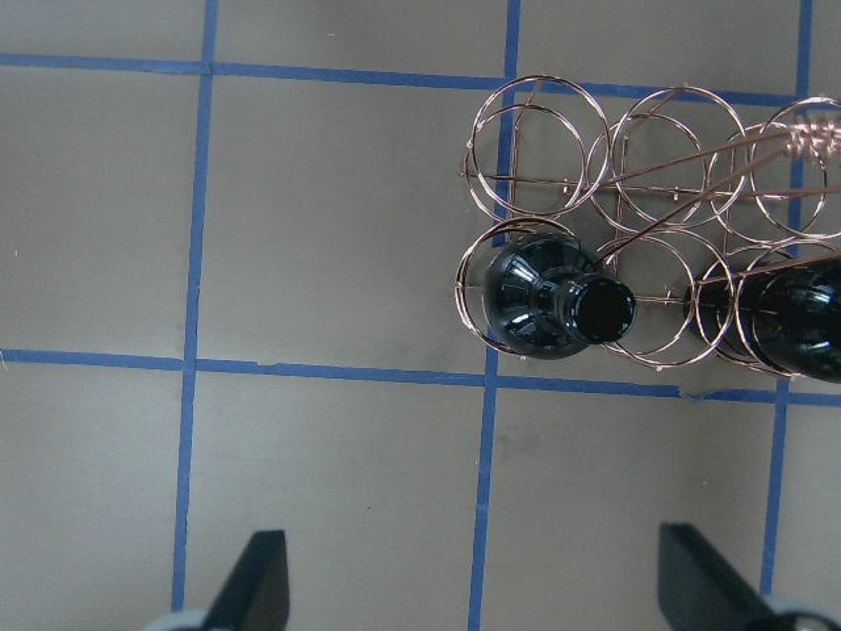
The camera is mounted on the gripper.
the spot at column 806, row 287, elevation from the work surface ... 15 cm
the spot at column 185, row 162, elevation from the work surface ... 0 cm
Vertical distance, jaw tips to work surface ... 33 cm
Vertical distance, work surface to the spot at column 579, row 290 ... 25 cm
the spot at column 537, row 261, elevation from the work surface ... 17 cm
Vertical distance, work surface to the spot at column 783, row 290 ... 14 cm
